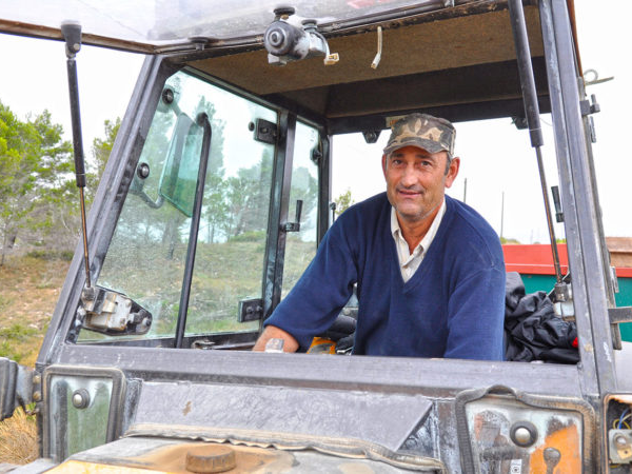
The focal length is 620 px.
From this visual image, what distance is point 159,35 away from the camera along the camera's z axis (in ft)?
7.64

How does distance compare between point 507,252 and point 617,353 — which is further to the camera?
point 507,252

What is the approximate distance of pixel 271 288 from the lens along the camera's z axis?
341 centimetres

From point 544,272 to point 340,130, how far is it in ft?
8.61

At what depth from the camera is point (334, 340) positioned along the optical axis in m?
3.50

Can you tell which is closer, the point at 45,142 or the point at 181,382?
the point at 181,382

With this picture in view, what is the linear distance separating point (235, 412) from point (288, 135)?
209 centimetres

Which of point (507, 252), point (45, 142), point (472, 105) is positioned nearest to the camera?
point (472, 105)

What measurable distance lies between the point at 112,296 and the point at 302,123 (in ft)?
5.65

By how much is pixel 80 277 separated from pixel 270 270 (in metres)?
1.33

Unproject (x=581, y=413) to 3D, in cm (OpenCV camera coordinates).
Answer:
(61, 41, 142)

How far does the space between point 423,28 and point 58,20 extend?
1.37 meters

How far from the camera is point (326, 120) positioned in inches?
150

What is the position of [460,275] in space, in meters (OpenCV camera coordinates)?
(0.53, 0.14, 2.25)

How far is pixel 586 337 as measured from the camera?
152 cm

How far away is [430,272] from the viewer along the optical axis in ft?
7.69

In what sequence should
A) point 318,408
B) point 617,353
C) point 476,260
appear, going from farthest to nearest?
point 476,260 → point 617,353 → point 318,408

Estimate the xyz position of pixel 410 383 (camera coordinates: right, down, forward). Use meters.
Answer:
(0.24, 0.37, 1.58)

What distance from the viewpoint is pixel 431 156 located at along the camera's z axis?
8.55ft

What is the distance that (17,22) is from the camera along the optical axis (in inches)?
82.5

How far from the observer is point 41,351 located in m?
2.09

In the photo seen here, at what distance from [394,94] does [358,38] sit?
2.93ft

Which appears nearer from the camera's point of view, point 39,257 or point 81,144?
point 81,144
